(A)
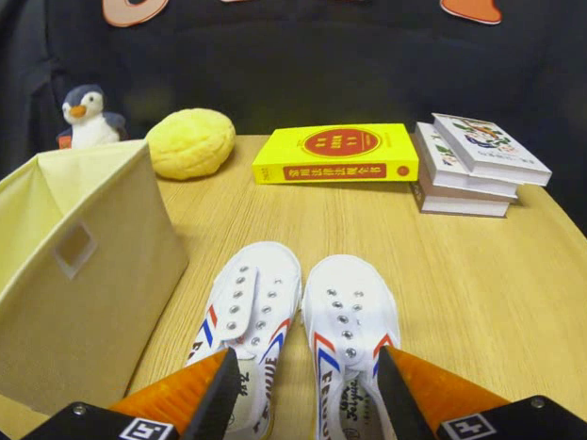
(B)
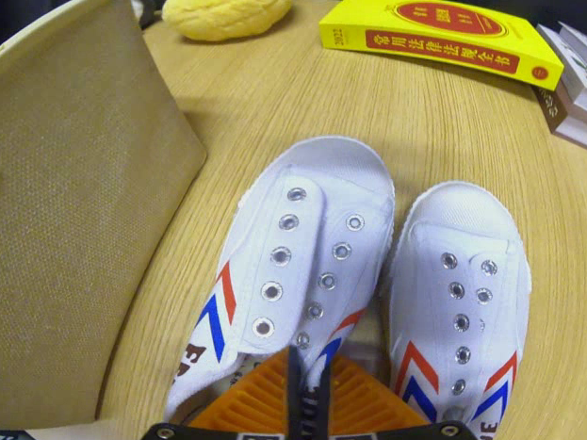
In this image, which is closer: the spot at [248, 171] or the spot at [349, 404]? The spot at [349, 404].
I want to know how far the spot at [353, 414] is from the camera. About 3.4 in.
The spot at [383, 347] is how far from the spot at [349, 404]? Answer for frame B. About 2.7 in.
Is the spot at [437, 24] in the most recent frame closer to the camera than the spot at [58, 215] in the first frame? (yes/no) Yes.
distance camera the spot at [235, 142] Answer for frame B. About 9.2 in.
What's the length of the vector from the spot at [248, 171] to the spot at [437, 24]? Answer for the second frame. About 9.8 in.
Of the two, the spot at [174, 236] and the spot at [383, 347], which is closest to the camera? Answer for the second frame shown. The spot at [383, 347].
